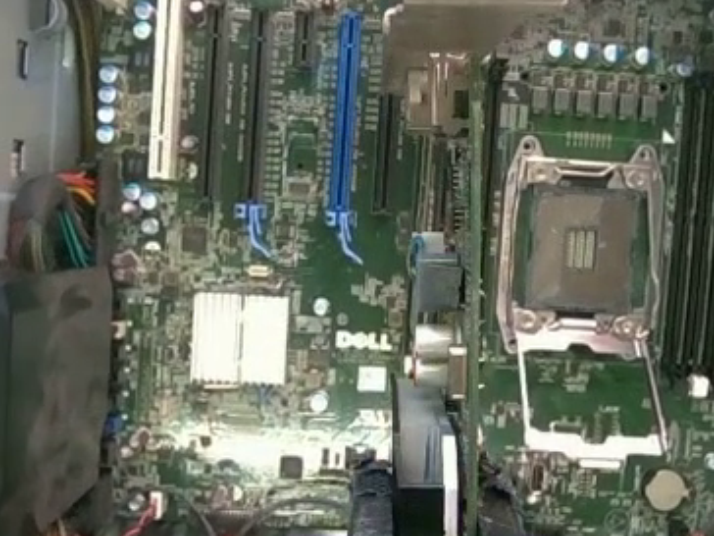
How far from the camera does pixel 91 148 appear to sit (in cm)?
36.1

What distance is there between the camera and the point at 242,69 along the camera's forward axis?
359mm

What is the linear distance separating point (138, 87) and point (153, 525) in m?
0.207

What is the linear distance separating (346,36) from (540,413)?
0.200 metres

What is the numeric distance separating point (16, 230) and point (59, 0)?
3.80 inches

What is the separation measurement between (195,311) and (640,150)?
222mm

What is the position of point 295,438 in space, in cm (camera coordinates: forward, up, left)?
(37.1, -8.1, 2.9)

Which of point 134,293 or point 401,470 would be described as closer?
point 401,470

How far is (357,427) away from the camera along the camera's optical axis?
370 mm

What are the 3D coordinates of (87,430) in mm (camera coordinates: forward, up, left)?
(327, -68, 112)

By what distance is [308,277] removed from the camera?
0.365 m

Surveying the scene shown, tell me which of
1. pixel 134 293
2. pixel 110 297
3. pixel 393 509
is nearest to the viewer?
pixel 393 509

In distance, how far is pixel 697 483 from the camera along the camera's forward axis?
371 millimetres

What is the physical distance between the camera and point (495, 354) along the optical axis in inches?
14.43

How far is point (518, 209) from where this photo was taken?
361 millimetres

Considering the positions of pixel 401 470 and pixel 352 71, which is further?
pixel 352 71

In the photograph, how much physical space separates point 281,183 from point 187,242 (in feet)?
0.170

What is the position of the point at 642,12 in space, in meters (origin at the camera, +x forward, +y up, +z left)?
(0.355, 0.120, -0.135)

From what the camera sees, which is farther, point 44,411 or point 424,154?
point 424,154

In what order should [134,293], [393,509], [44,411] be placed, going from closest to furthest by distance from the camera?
[393,509], [44,411], [134,293]

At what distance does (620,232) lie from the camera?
14.21 inches

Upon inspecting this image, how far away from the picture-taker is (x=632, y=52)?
0.356 meters

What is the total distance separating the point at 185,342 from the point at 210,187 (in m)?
0.074
